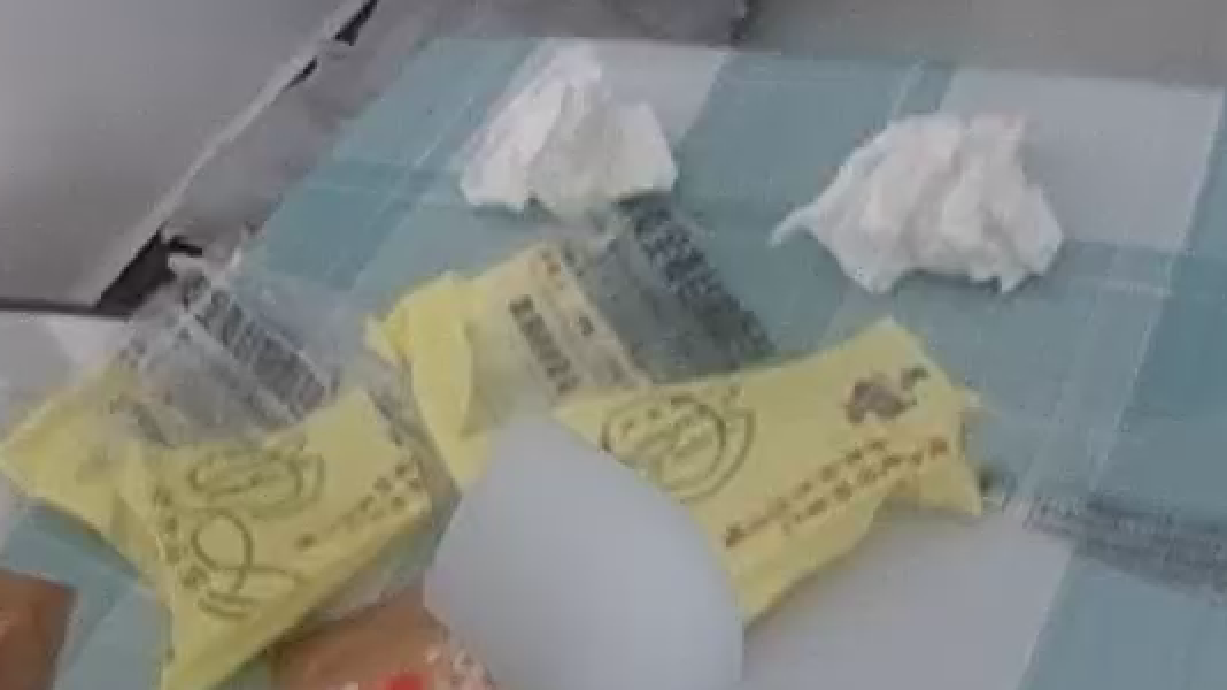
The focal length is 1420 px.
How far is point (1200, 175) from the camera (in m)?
0.32
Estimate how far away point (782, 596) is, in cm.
28.4
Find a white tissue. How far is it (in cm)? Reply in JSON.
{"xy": [936, 189], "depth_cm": 29.9}
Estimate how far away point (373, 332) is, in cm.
34.8
